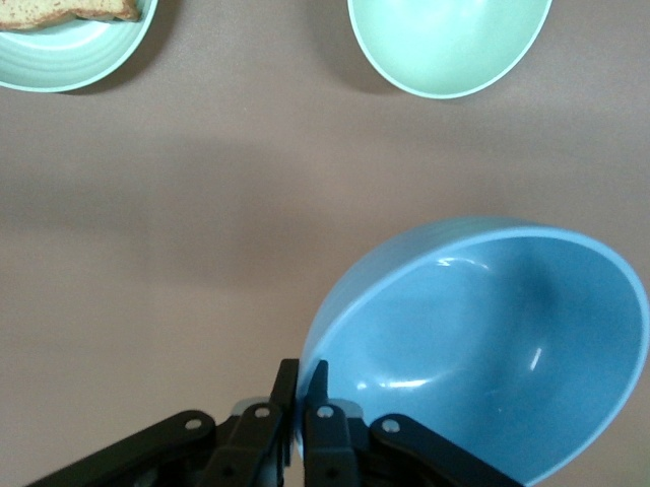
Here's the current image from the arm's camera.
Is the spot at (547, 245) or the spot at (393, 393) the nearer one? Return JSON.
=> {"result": "spot at (547, 245)"}
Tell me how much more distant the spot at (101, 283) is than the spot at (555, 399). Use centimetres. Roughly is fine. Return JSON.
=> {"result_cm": 21}
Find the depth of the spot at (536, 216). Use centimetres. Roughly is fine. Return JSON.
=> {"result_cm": 38}
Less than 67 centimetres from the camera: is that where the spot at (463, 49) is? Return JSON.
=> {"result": true}
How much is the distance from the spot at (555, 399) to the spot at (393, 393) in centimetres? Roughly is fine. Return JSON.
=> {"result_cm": 7}
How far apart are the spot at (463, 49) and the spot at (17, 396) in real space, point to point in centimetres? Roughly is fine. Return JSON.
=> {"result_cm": 56}
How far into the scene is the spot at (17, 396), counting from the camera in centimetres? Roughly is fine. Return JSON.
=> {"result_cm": 43}
